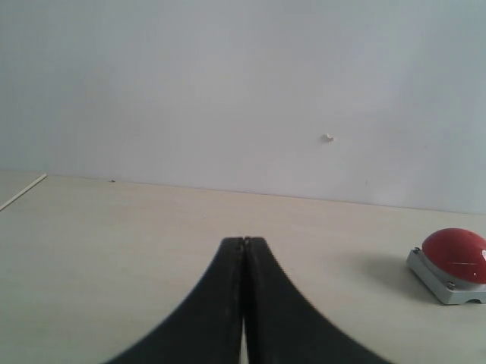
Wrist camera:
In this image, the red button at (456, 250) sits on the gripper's right.
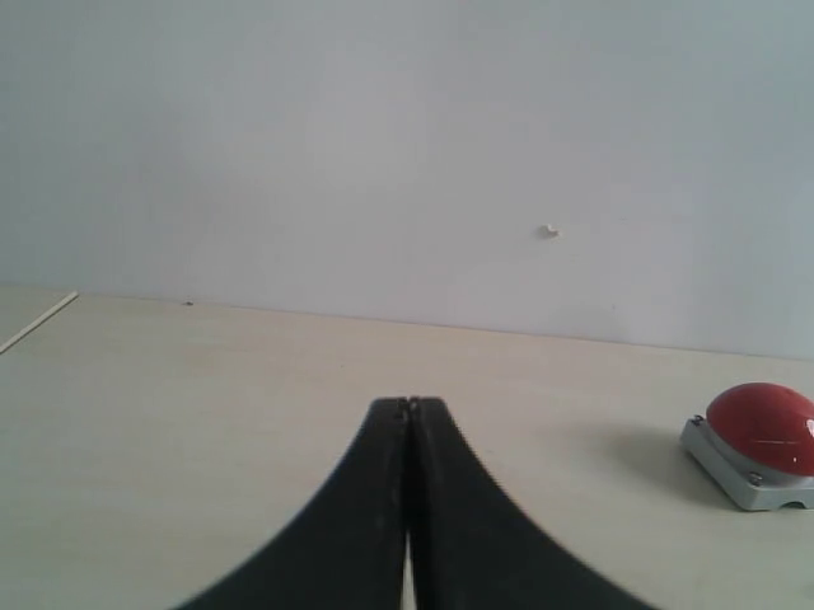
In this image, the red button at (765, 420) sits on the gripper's right.
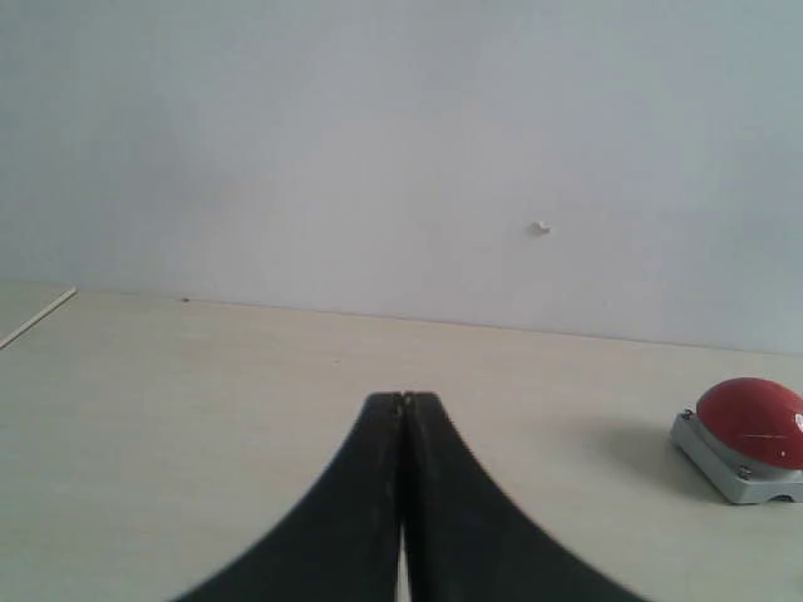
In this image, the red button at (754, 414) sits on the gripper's right.
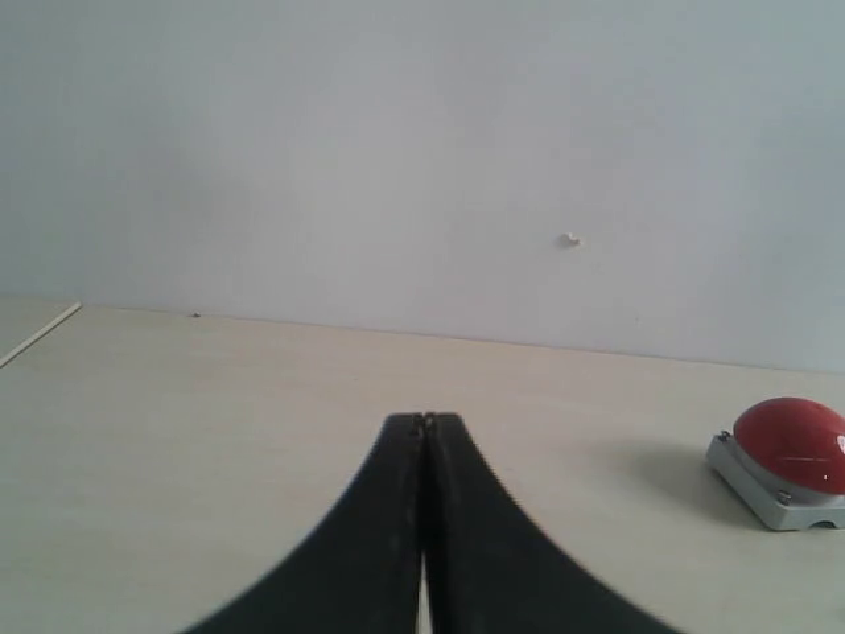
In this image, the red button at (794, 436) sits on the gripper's right.
